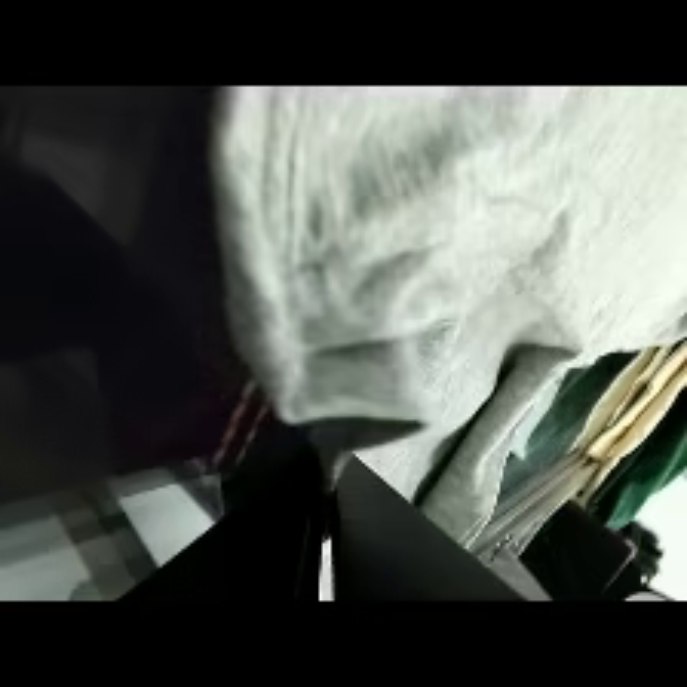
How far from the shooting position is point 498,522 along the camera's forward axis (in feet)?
1.792

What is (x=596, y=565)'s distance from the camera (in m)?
0.645

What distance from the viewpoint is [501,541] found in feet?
1.776

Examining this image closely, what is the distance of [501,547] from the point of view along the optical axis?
536 mm

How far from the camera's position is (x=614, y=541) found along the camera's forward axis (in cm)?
65.9

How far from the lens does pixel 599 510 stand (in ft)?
2.789

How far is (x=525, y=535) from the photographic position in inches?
23.02
